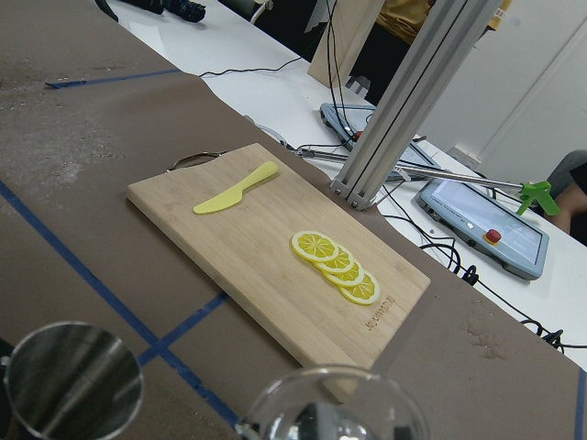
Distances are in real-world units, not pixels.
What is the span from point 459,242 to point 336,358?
22.99 inches

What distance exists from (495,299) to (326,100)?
2.306 ft

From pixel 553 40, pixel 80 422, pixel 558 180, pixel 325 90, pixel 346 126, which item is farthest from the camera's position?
pixel 553 40

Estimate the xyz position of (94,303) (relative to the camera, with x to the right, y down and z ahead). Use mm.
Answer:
(-180, 77, 382)

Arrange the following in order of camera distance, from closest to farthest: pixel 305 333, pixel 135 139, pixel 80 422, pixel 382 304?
pixel 80 422, pixel 305 333, pixel 382 304, pixel 135 139

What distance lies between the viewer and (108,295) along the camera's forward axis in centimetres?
39.4

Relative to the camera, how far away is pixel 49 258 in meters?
0.40

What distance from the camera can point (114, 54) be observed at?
0.73 meters

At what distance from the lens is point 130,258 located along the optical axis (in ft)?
1.42

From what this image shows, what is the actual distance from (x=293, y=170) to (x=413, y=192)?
0.46 m

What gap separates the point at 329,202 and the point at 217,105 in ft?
0.92

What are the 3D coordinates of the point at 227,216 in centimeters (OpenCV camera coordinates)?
(-8.1, -0.2, 50.9)

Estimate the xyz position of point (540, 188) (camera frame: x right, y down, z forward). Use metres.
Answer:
(0.601, -0.074, 1.034)

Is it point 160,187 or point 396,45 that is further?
point 396,45

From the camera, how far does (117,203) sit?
481mm

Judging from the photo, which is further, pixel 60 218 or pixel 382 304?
pixel 382 304

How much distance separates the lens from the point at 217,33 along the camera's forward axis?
1274 mm

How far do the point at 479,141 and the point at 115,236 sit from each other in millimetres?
2304

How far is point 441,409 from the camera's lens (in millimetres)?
443

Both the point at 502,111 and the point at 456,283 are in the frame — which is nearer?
the point at 456,283

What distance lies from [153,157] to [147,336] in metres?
0.27

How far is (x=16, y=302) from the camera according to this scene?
14.03 inches

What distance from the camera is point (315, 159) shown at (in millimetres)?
911
